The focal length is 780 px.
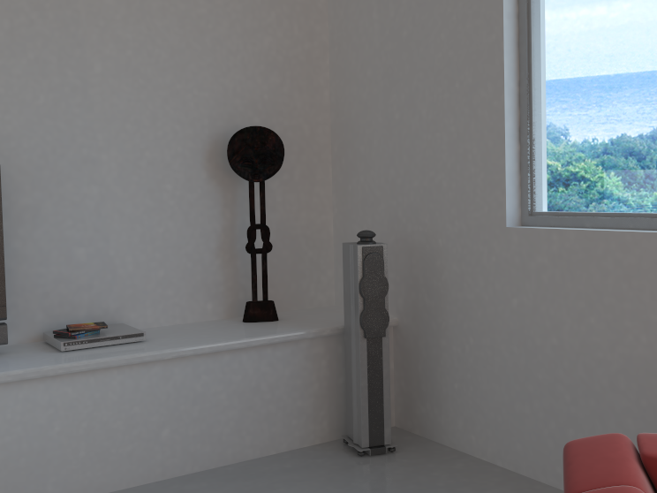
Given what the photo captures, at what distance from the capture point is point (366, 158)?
4.73m

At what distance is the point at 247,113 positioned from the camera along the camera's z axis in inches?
185

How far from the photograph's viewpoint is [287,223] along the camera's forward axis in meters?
4.89

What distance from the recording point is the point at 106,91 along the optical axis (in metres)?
4.21

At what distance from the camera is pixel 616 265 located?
3.33 metres

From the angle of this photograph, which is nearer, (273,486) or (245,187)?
(273,486)

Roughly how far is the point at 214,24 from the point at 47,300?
184 centimetres

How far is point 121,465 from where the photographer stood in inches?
147

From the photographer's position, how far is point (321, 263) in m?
5.04

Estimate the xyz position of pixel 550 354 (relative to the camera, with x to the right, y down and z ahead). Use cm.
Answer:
(102, 50, 366)

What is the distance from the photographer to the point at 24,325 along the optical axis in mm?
4027

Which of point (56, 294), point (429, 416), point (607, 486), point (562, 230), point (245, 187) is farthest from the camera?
point (245, 187)

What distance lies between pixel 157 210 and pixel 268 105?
3.16 feet

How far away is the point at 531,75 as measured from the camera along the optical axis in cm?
379

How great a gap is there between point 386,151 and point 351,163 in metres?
0.36

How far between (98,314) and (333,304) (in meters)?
1.55

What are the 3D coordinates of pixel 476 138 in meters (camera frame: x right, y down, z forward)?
(0.75, -0.55, 3.96)

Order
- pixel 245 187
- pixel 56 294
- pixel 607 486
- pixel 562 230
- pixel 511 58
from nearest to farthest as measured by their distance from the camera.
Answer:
pixel 607 486 → pixel 562 230 → pixel 511 58 → pixel 56 294 → pixel 245 187

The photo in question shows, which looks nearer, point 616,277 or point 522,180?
point 616,277

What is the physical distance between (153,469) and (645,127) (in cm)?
275

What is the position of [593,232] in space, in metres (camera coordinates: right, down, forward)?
(1.15, -0.06, 3.41)

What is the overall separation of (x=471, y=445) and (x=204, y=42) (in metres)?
2.69

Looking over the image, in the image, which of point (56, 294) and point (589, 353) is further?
point (56, 294)
